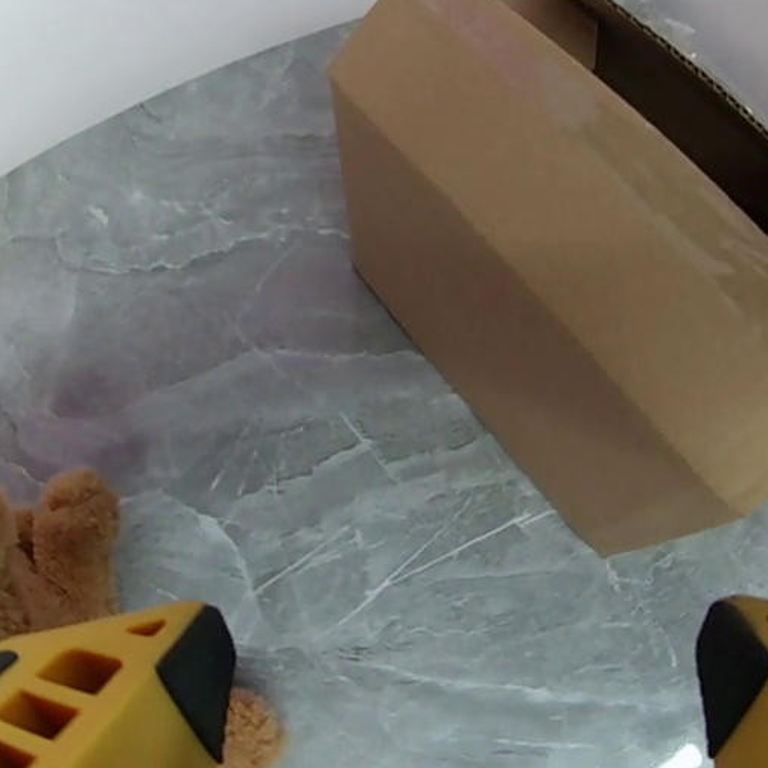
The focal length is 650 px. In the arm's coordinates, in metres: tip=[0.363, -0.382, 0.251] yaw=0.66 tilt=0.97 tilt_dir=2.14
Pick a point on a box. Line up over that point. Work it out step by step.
Box: at (651, 303)
Going straight down, the gripper lands at: (410, 633)
Offset right in the picture ~ 0.064 m
Offset up in the picture ~ 0.099 m
Picture right, in the arm's axes = (cos(yaw), sin(yaw)) = (cos(0.66), sin(0.66)) = (0.790, 0.613)
Picture up, in the arm's axes = (-sin(yaw), cos(yaw)) = (-0.613, 0.790)
Move = offset right * picture right + offset up * picture up = 0.064 * (0.790, 0.613) + 0.099 * (-0.613, 0.790) = (-0.010, 0.117) m
New position = tip + move = (0.363, -0.382) + (-0.010, 0.117) = (0.353, -0.265) m
Length of the move = sqrt((-0.010)**2 + 0.117**2) = 0.117 m
Already lined up (within 0.02 m)? 0.117 >= 0.02, so no
